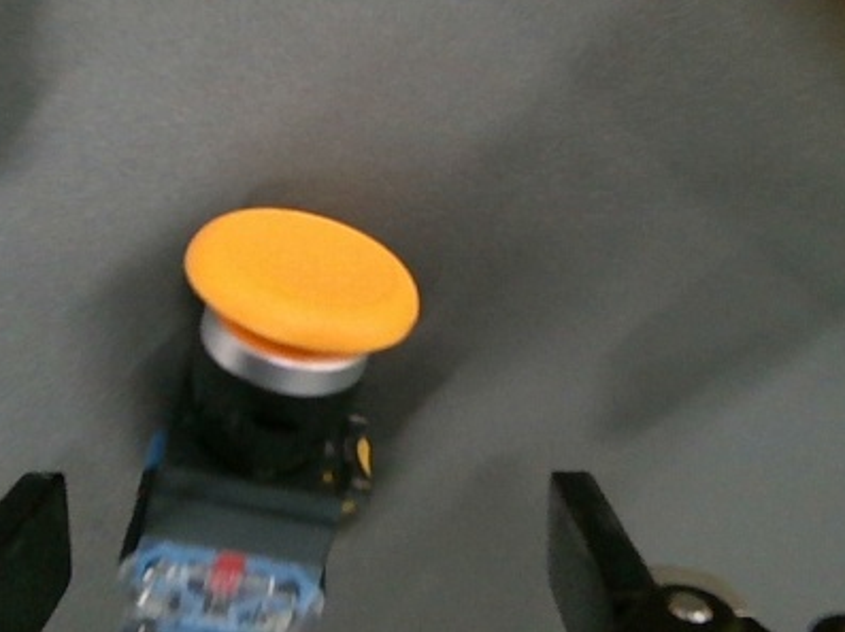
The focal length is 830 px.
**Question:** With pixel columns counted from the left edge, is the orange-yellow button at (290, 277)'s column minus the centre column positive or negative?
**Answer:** negative

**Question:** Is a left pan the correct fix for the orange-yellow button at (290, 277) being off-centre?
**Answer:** yes

